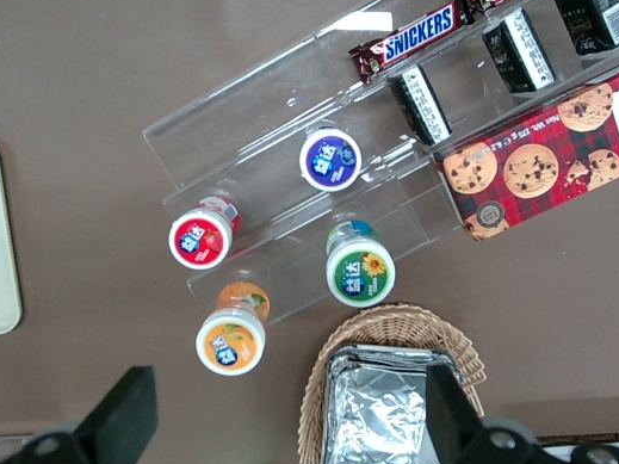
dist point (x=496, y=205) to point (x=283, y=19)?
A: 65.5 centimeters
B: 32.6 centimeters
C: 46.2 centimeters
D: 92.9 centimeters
B: 32.6 centimeters

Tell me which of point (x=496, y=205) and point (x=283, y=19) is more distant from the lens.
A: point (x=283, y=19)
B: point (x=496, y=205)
A: point (x=283, y=19)

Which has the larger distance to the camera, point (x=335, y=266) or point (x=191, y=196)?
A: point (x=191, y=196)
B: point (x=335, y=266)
A: point (x=191, y=196)

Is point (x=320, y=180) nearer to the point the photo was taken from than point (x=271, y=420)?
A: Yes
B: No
A: Yes

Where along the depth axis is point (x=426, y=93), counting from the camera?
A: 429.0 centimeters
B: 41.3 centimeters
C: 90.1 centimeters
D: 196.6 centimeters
B: 41.3 centimeters

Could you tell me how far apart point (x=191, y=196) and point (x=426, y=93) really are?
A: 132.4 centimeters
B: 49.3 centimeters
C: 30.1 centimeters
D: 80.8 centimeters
C: 30.1 centimeters

